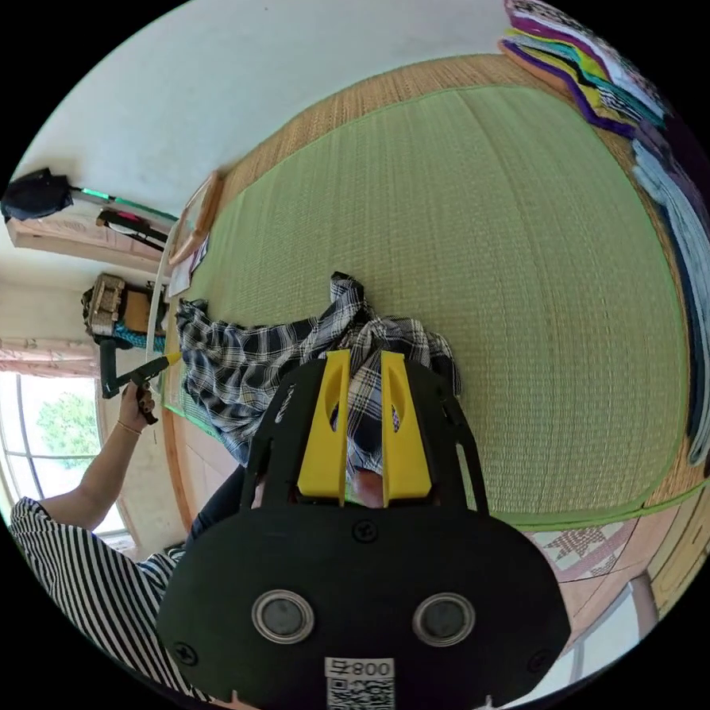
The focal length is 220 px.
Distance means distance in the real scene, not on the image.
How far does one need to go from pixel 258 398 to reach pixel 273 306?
14.4 cm

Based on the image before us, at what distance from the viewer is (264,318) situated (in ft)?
1.161

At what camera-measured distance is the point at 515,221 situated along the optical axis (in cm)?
16.4

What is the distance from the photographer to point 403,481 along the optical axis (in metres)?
0.060

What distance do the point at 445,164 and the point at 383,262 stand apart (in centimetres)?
15.9

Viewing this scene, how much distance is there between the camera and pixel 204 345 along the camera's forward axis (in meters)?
0.443

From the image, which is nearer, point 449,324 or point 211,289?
point 449,324

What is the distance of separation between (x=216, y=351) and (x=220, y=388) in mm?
97

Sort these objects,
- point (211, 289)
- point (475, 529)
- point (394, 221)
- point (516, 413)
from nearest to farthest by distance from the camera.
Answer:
point (475, 529) → point (516, 413) → point (394, 221) → point (211, 289)

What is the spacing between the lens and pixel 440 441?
6.9 centimetres

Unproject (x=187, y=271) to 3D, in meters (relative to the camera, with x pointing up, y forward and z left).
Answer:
(0.297, 0.635, 0.595)

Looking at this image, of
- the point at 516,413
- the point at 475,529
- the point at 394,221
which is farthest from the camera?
the point at 394,221

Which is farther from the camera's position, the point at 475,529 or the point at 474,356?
the point at 474,356

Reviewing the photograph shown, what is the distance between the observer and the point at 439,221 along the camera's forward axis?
0.209 m

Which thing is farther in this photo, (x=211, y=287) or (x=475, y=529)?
(x=211, y=287)

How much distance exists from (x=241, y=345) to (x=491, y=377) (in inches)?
14.73

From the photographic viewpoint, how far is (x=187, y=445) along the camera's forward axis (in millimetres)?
2035

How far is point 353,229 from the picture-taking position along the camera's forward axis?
27.0cm

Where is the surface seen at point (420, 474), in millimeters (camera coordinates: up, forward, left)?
(-37, 62, -20)

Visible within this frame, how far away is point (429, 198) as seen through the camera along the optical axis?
0.217 m

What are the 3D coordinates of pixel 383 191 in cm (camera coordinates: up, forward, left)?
(22.0, 25.1, -3.5)

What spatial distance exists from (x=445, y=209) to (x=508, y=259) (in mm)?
93

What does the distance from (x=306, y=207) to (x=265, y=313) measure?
0.192 metres
